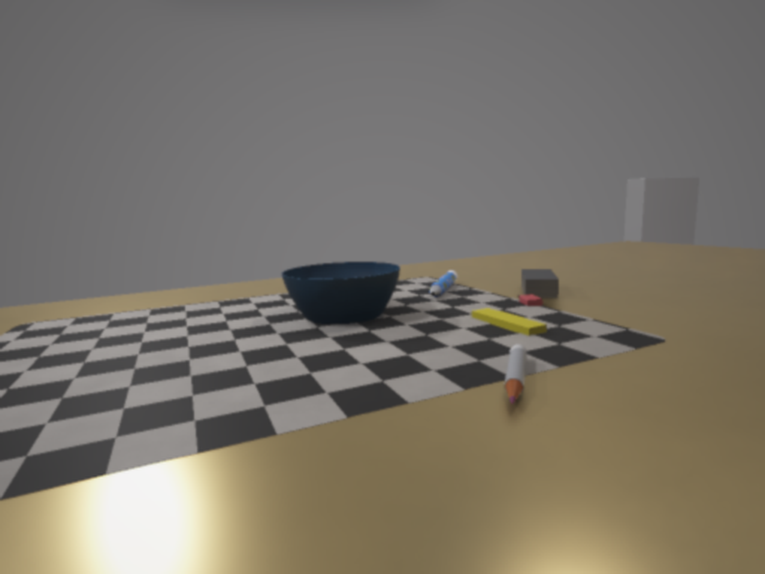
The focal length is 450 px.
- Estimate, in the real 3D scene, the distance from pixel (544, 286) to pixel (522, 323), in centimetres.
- Around 15.6 centimeters
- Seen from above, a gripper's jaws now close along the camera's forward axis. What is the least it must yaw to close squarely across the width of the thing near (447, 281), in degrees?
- Around 71 deg
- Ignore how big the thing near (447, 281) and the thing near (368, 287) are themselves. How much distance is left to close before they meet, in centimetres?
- Around 6.0 centimeters
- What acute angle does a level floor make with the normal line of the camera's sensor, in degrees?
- Around 10 deg
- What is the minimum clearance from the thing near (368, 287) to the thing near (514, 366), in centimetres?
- Around 16.1 centimeters
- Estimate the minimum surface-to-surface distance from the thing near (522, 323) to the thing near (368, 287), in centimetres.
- Around 8.7 centimeters
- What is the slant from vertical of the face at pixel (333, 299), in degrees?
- Around 22 deg
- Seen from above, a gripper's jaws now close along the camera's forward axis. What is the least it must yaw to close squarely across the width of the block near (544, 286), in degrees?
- Around 76 deg
